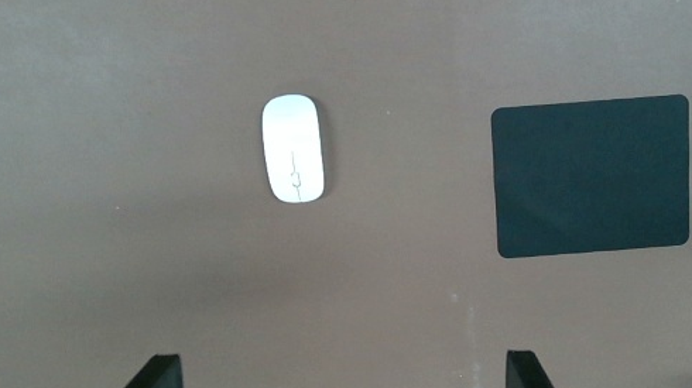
[request] which way to nudge the arm for the white mouse near column 290, row 129, left or right
[reply] Left.
[request] Teleop check: in the wrist view, should I jog up or down to line up with the white mouse near column 290, row 129, and how far? [millimeters] A rough figure will do.
[reply] 54 mm up.
[request] what's the forward distance to the white mouse near column 290, row 129 from the fingertips along the gripper's axis
[millimeters] A rough figure will do.
[reply] Around 407 mm.
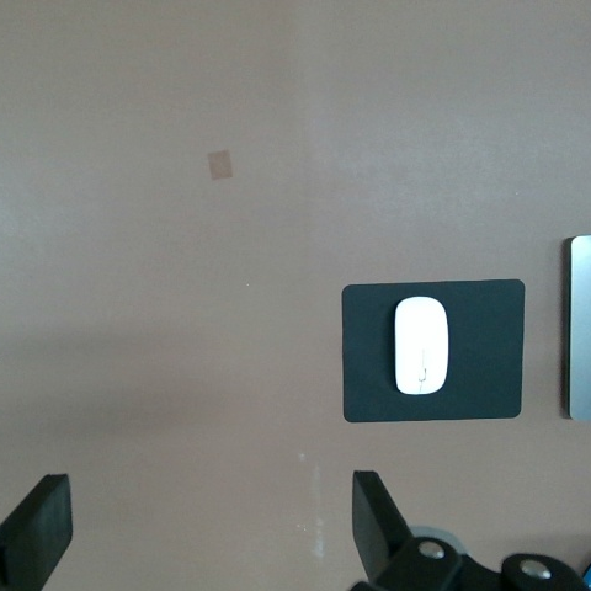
[request] which way to nudge the arm for the white mouse near column 421, row 320, left or right
[reply] Right.
[request] Teleop check: in the wrist view, should I jog up or down to line up with the white mouse near column 421, row 320, and how far? [millimeters] A rough figure will do.
[reply] 7 mm up.
[request] what's the forward distance to the white mouse near column 421, row 320 from the fingertips along the gripper's axis
[millimeters] A rough figure will do.
[reply] Around 373 mm.
